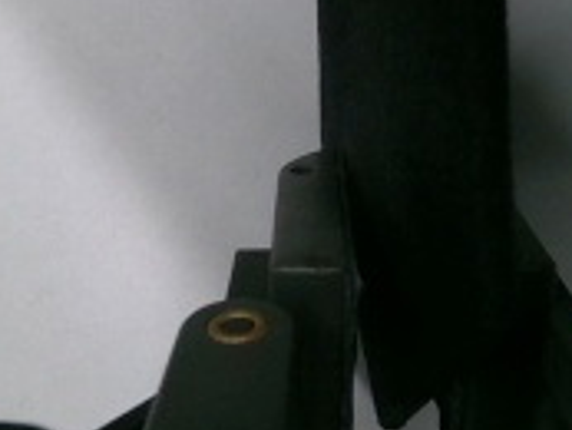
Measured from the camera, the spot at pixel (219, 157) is 0.130m away.
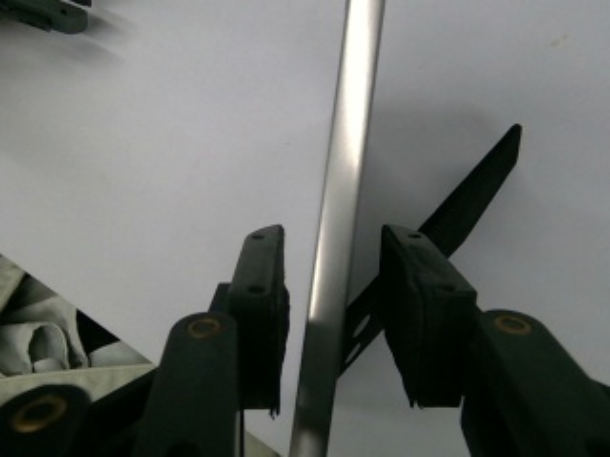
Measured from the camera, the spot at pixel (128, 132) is 0.263m away.
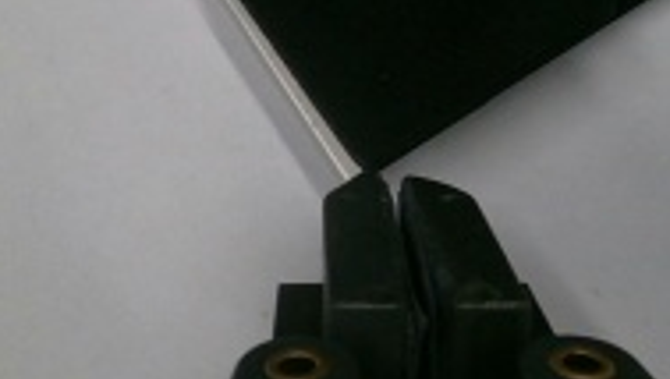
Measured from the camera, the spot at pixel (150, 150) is 0.131m away.
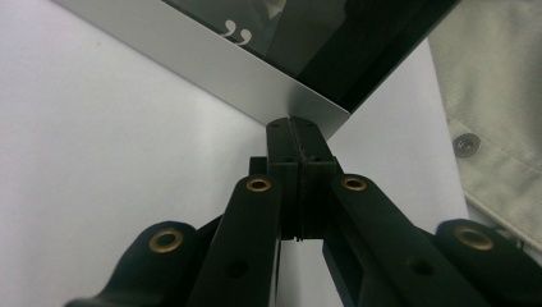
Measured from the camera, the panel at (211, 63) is 0.094m away.
